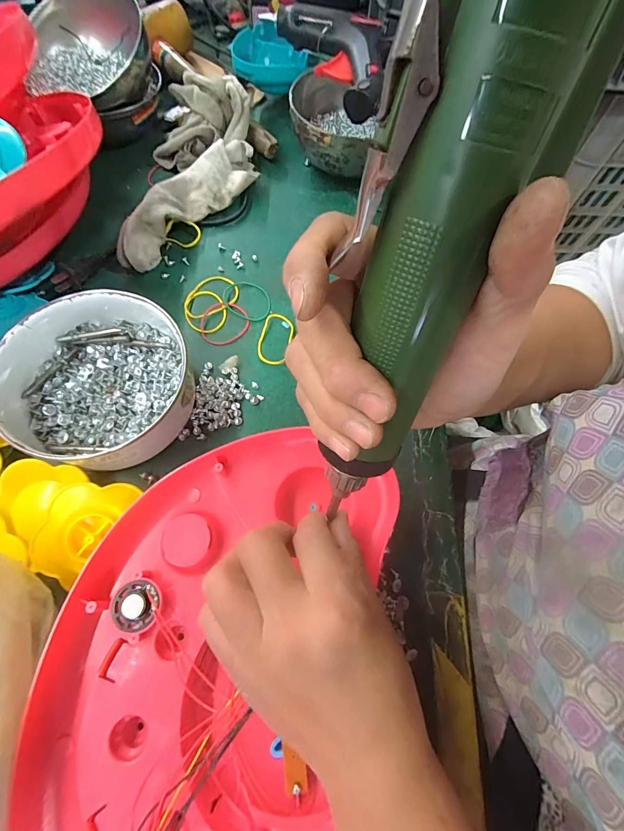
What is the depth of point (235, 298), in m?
0.368
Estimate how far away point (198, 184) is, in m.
0.369
